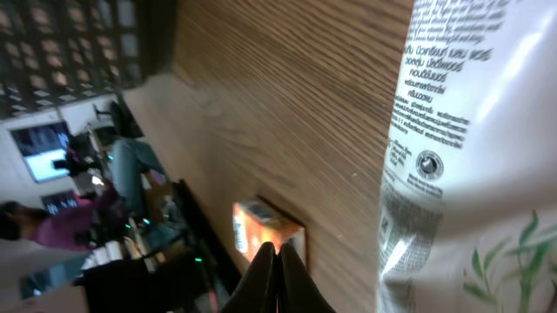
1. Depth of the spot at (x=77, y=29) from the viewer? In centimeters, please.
26.3 centimeters
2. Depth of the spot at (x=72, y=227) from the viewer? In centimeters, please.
190.1 centimeters
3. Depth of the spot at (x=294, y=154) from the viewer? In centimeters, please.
20.5 centimeters
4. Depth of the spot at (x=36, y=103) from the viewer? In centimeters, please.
29.6 centimeters
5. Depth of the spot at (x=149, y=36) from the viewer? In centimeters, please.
31.1 centimeters
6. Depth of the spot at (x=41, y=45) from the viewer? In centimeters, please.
25.6 centimeters
